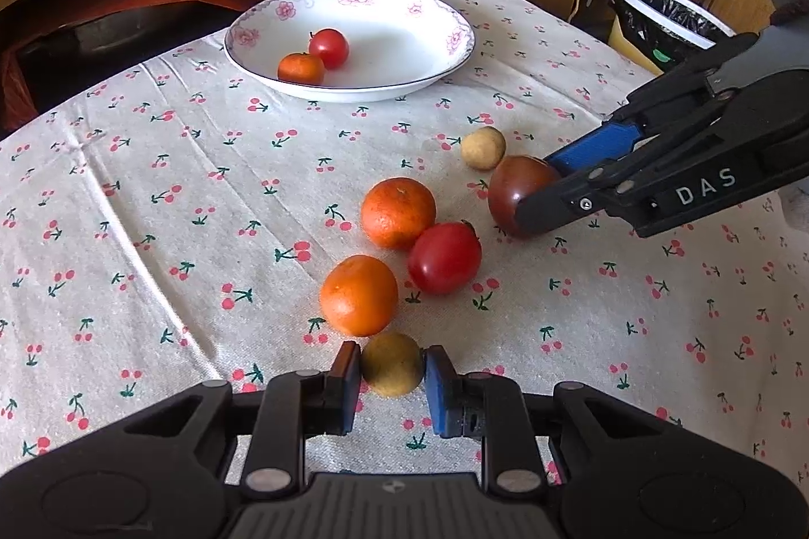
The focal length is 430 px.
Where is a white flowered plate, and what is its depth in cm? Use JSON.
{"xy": [400, 47], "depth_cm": 30.2}
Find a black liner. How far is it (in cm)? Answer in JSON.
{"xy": [671, 12], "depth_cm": 56.5}
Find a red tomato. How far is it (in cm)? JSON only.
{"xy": [329, 47], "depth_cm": 26.2}
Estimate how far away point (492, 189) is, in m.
0.194
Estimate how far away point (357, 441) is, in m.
0.146
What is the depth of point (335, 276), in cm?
16.1
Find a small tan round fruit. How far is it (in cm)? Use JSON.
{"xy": [391, 365], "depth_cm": 13.8}
